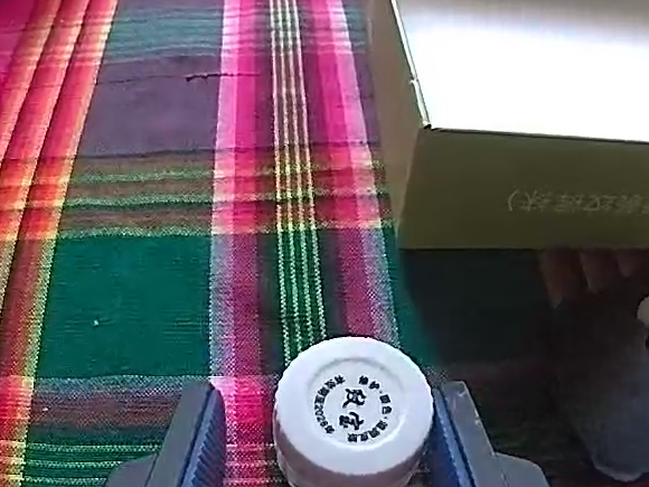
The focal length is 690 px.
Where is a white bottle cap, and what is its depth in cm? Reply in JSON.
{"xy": [351, 434], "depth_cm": 11.0}
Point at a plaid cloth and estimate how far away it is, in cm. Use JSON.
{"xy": [146, 183], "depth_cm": 16.6}
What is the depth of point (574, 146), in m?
0.131
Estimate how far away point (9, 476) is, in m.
0.116
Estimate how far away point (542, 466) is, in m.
0.125
